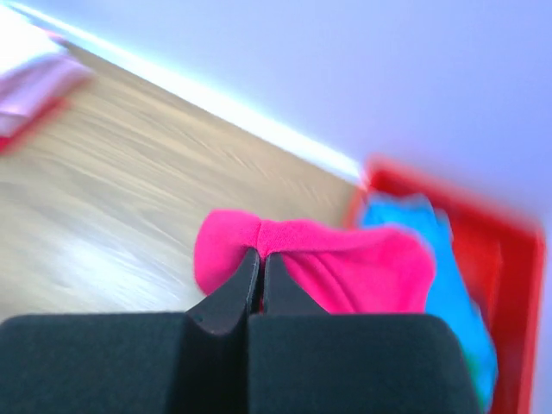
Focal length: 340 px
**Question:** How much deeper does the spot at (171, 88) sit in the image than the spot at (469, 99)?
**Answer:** Behind the spot at (469, 99), at a greater camera distance, sits the spot at (171, 88), by 9.8 inches.

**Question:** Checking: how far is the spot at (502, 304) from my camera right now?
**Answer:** The distance between the camera and the spot at (502, 304) comes out to 20.5 inches.

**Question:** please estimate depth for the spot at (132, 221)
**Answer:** The z-distance from the camera to the spot at (132, 221) is 21.6 inches.

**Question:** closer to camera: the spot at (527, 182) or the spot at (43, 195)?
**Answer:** In this photo, of the spot at (527, 182) and the spot at (43, 195), the one closer to the camera is the spot at (527, 182).

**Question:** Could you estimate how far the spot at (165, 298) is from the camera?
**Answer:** The distance between the camera and the spot at (165, 298) comes out to 19.8 inches.

